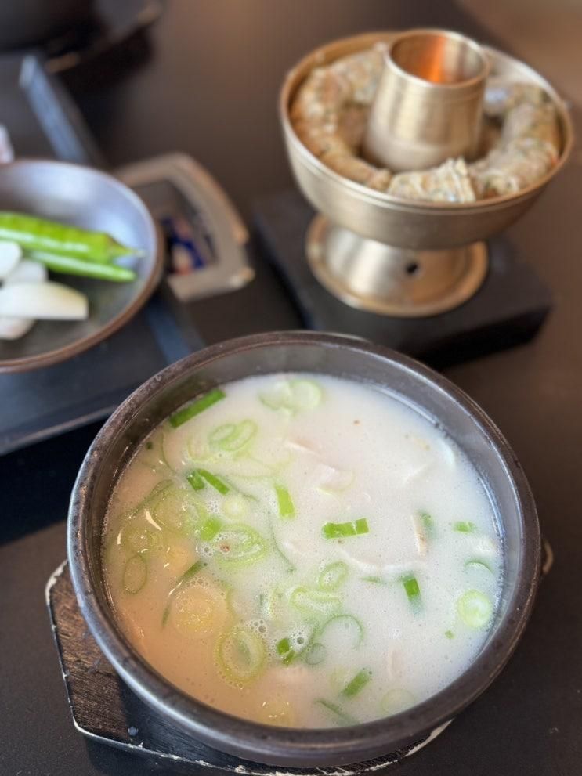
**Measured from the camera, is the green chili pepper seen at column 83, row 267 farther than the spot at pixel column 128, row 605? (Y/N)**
Y

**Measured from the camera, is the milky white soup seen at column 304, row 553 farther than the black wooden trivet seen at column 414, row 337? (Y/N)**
N

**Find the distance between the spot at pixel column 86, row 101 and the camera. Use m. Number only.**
0.675

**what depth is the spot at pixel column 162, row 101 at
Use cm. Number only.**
68.4

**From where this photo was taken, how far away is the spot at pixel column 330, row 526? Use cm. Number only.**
42.7

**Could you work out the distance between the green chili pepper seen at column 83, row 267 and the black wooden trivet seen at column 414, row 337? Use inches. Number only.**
6.6

